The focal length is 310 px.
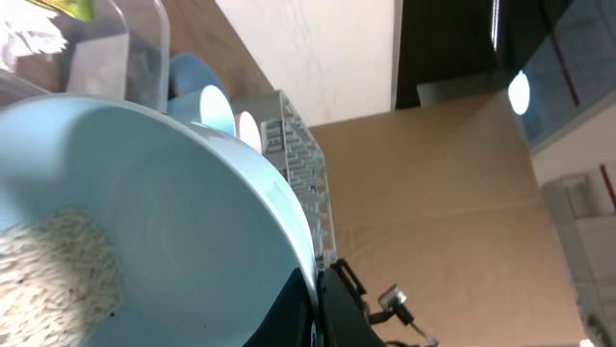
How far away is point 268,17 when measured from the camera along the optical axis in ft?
2.179

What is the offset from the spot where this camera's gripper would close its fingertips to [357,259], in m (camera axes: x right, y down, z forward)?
(0.166, 0.266, 1.002)

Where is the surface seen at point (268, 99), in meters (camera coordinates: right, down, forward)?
(-0.081, -0.142, 0.595)

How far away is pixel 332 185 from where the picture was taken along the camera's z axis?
117.8cm

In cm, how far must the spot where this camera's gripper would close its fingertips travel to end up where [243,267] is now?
4.9

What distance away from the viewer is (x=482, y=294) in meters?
0.990

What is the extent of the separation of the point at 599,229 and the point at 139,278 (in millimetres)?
2660

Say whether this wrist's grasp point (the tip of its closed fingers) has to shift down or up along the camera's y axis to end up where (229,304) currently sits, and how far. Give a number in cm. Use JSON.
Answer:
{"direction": "down", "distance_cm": 2.5}

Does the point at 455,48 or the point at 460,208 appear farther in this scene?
the point at 460,208

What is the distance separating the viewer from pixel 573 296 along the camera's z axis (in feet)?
3.082

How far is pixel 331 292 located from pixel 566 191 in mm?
2735

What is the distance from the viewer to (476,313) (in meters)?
0.981

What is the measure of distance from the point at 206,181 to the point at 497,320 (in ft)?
3.736

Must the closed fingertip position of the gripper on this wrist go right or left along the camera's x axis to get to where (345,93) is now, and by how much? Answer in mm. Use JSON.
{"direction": "right", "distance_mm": 115}

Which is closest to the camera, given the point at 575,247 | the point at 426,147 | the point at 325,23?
the point at 325,23

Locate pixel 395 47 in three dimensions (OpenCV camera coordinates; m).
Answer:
(0.228, -0.340, 0.838)

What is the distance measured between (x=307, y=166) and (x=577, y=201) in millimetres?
2173

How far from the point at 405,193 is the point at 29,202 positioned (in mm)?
1097

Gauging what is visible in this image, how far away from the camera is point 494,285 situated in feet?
3.242

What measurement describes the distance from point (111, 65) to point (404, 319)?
0.509 metres

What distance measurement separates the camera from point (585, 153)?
182.6cm

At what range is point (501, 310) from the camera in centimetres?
96.7

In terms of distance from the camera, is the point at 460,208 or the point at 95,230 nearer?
the point at 95,230

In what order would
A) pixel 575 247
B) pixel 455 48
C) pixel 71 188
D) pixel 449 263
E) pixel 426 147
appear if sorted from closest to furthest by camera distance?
pixel 71 188
pixel 455 48
pixel 449 263
pixel 426 147
pixel 575 247

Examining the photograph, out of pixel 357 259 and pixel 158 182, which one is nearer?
pixel 158 182

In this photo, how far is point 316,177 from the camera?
889mm

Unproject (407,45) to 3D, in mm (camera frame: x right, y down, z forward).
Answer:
(274, -363, 879)
